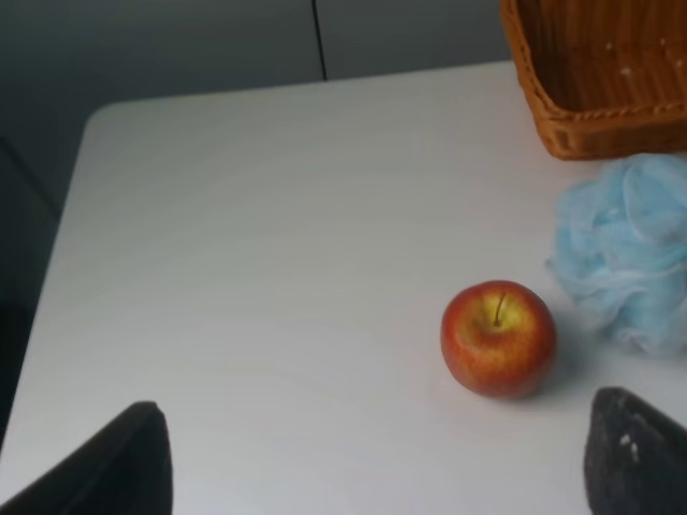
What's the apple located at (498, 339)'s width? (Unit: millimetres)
74 mm

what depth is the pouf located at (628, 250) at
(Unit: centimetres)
42.7 cm

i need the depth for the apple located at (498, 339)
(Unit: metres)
0.426 m

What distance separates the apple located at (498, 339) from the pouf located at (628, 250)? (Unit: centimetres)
10.2 cm

